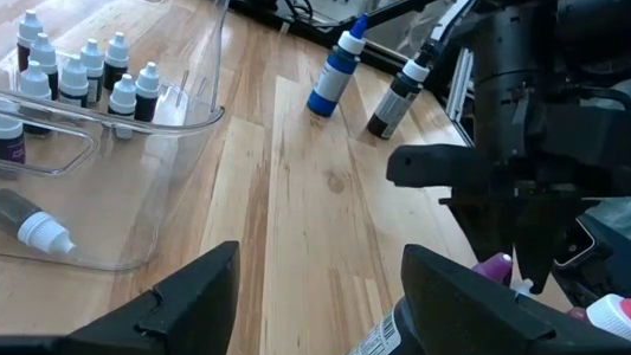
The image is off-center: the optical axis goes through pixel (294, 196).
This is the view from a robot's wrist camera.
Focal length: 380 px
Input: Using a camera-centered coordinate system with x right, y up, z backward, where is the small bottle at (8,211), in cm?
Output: (-14.4, -0.7, -19.1)
